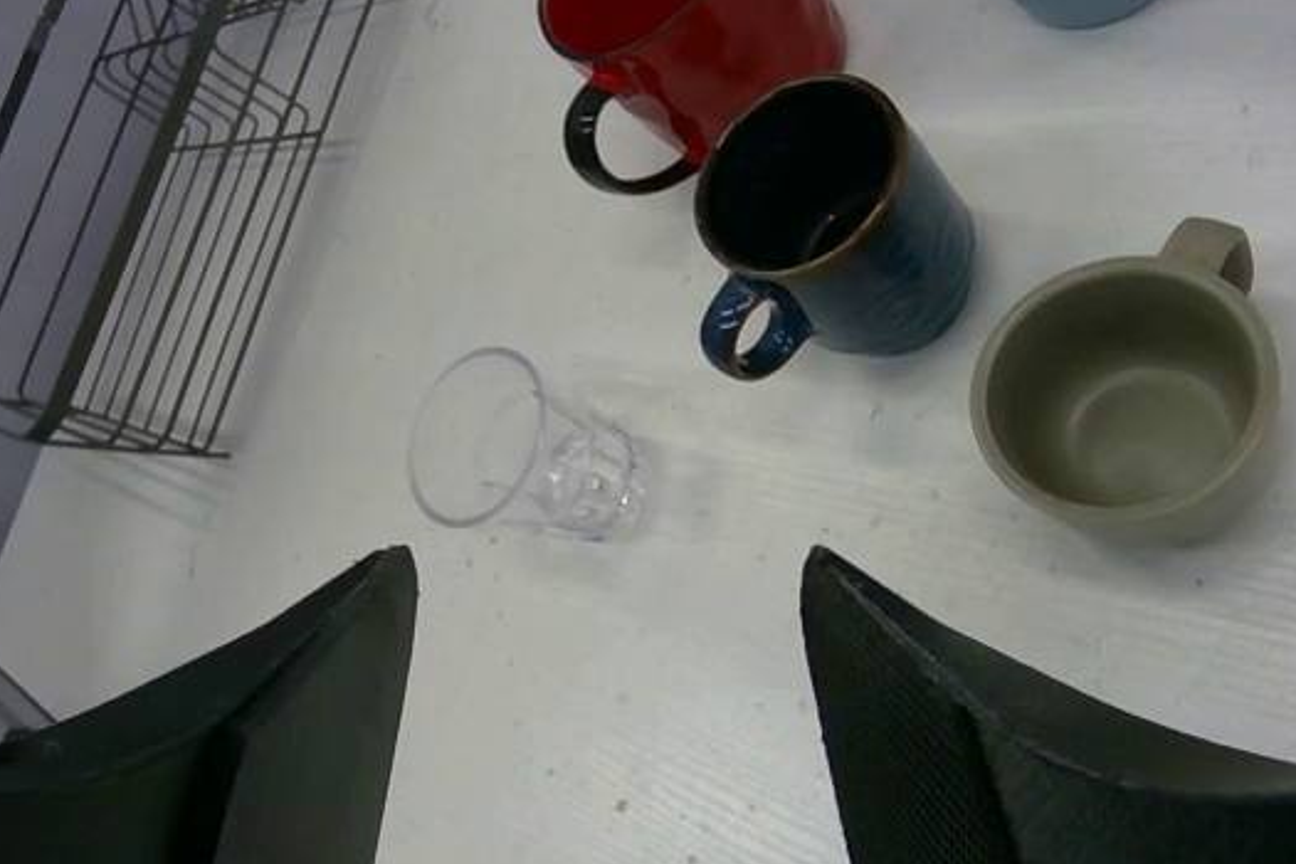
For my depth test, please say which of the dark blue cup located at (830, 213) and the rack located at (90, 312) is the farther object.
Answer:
the rack
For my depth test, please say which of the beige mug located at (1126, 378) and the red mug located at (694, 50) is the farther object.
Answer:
the red mug
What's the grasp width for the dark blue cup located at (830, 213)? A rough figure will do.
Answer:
3 in
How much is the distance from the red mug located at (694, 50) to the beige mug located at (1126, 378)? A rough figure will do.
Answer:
7 in
